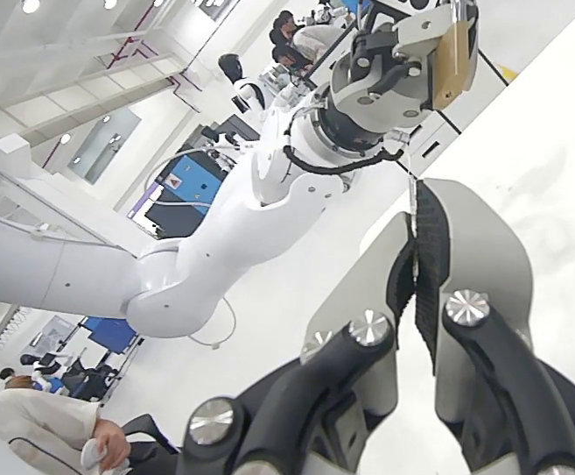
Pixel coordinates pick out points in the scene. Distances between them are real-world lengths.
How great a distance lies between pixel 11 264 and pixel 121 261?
0.109 metres

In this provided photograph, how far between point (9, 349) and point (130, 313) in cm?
689.3

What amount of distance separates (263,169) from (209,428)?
370 millimetres

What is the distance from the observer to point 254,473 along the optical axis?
73 millimetres

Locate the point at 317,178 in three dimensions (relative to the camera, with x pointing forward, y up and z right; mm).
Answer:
(432, 61, 33)

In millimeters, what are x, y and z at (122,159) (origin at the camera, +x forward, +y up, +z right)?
(7115, 1217, -2479)

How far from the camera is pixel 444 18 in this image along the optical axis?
0.239m

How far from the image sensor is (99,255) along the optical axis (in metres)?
0.564

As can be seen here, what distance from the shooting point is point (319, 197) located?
45.7 cm

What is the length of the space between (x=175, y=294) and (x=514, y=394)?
0.501 meters

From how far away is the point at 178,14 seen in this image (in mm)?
6919

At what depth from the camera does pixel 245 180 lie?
0.482 m

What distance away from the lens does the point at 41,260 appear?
0.526 meters

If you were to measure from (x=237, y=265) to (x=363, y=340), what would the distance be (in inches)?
16.88

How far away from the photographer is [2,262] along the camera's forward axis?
50.7cm

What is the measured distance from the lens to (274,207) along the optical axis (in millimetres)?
457

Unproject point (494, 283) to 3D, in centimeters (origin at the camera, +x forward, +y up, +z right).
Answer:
(9.6, -1.2, 5.1)
